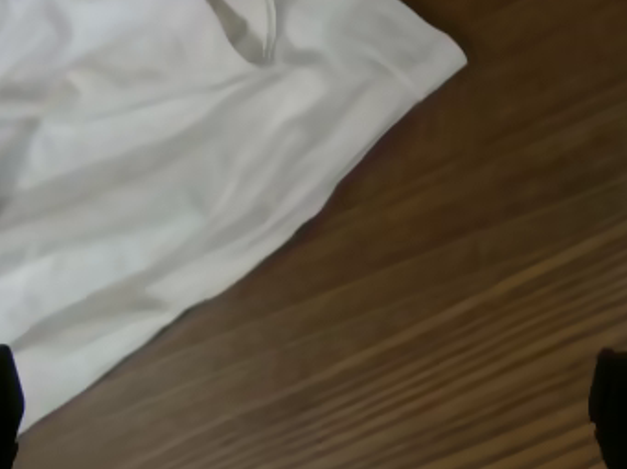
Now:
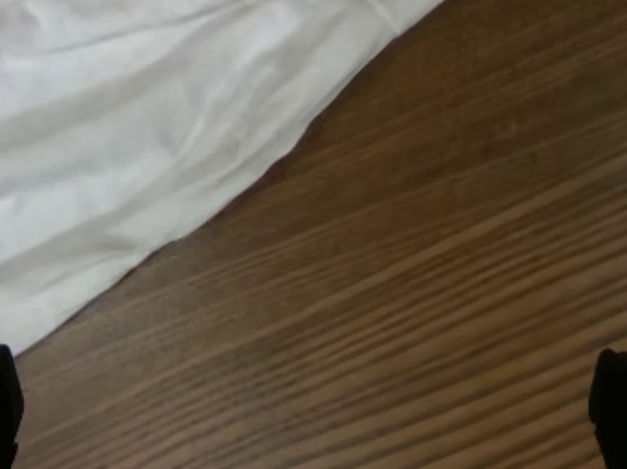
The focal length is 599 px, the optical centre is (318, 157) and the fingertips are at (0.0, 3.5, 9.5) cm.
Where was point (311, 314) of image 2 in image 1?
[340, 371]
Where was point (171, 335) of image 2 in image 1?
[203, 392]
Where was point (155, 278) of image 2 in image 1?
[187, 336]
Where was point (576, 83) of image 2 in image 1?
[594, 143]
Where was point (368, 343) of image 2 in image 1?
[396, 399]
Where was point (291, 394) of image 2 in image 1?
[320, 451]
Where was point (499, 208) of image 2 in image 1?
[522, 265]
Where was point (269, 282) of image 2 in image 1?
[298, 339]
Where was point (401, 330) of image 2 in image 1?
[429, 386]
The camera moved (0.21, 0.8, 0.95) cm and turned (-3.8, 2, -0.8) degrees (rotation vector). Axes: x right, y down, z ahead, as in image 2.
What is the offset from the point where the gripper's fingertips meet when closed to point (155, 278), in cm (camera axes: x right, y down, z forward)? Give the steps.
Same point in image 1: (187, 336)
Lens distortion: small
Corrected for the turn = (187, 336) rotated by (3.8, -2, 0.8) degrees = (165, 293)
Shift in y = 293 - 278 = 15 px
Pixels from centre = 293 - 157 = 136 px
Depth = (focal length · move down - pixels from centre · move ahead) / shift = (599 · 0.8 - 136 · 0.95) / 15 = (479.2 - 129.2) / 15 = 350 / 15 = 23.3 cm
Right of the camera = (x - centre x) · depth / focal length = (155 - 318) · 23.3 / 599 = -6.3 cm
Down from the camera = (y - centre y) · depth / focal length = (278 - 157) · 23.3 / 599 = 4.7 cm
Offset = (right, down, depth) - fingertips = (-6.3, 4.7, 23.3) - (0.0, 3.5, 9.5) = (-6.3, 1.2, 13.8) cm
If I closed now, would that point be between the fingertips? no
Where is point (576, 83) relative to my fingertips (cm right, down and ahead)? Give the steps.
Same point in image 1: (594, 143)
Lens distortion: small
Corrected for the turn = (594, 143) rotated by (3.8, -2, 0.8) degrees = (570, 107)
Shift in y = 107 - 83 = 24 px
Pixels from centre = 107 - 157 = -50 px
Depth = (focal length · move down - pixels from centre · move ahead) / shift = (599 · 0.8 - (-50) · 0.95) / 24 = (479.2 - (-47.5)) / 24 = 526.7 / 24 = 21.9 cm
Right of the camera = (x - centre x) · depth / focal length = (576 - 318) · 21.9 / 599 = 9.4 cm
Down from the camera = (y - centre y) · depth / focal length = (83 - 157) · 21.9 / 599 = -2.7 cm
Offset = (right, down, depth) - fingertips = (9.4, -2.7, 21.9) - (0.0, 3.5, 9.5) = (9.4, -6.2, 12.4) cm
If I closed now, would that point be between the fingertips? no
